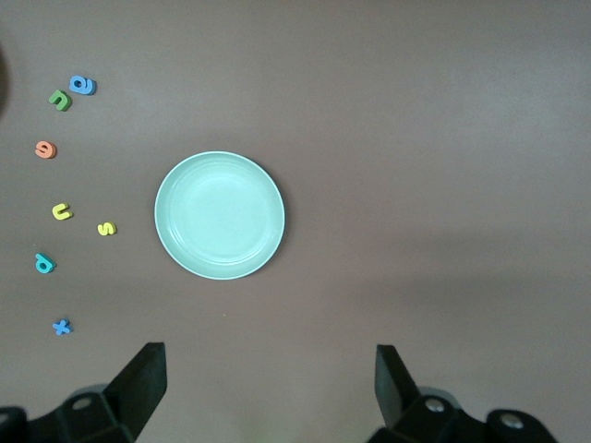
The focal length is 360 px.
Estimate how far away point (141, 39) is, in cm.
52.2
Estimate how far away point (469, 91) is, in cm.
52.7
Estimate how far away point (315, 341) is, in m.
0.608
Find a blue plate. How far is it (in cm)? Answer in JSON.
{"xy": [218, 208], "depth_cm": 56.3}
